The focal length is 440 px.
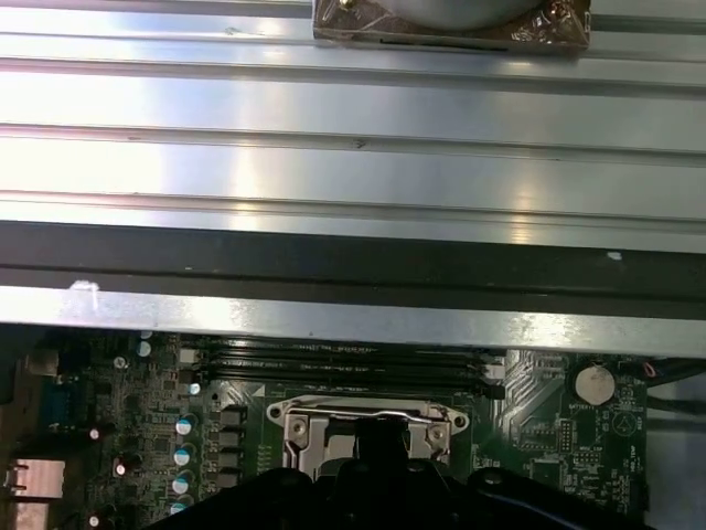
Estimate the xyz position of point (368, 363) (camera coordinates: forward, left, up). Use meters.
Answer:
(0.223, -0.009, -0.048)

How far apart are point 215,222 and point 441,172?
13.5cm

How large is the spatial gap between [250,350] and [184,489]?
0.08 metres

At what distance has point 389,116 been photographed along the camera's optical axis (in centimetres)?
25.8

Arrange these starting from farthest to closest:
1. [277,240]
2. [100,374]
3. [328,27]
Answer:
[328,27] > [100,374] > [277,240]

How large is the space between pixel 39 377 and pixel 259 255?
197 millimetres

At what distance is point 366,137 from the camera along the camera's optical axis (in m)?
0.26

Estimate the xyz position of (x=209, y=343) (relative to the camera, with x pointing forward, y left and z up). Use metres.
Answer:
(0.211, 0.068, -0.036)

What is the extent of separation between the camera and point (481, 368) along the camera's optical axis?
21.2 centimetres

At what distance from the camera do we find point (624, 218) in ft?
0.83

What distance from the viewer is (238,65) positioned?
258mm

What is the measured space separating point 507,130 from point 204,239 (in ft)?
0.75

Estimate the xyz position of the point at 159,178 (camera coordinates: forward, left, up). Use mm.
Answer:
(257, 112, 54)

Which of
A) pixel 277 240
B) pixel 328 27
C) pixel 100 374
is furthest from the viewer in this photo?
pixel 328 27

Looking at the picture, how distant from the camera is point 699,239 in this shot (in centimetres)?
25.0

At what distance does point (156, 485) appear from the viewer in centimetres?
22.3

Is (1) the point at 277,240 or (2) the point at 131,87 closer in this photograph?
(1) the point at 277,240

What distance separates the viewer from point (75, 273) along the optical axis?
78 millimetres

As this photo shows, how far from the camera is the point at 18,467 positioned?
0.637 ft

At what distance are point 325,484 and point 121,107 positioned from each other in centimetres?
24.8

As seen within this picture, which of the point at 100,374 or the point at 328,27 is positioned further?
the point at 328,27

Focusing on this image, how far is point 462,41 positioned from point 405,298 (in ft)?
0.75
